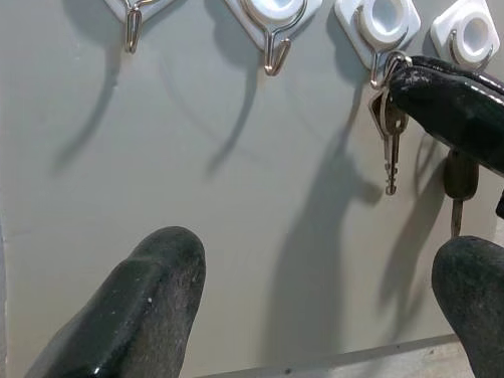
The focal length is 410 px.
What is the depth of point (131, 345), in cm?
6.0
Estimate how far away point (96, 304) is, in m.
0.066
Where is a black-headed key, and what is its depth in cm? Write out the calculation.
Position in the image: (461, 177)
Endpoints: (445, 192), (475, 192)
Apparent size = 475 - 445 = 30 px
Actual size: about 1.7 cm
Distance = focal length * actual size / apparent size = 410 * 1.7 / 30 = 23.2 cm
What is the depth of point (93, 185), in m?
0.178
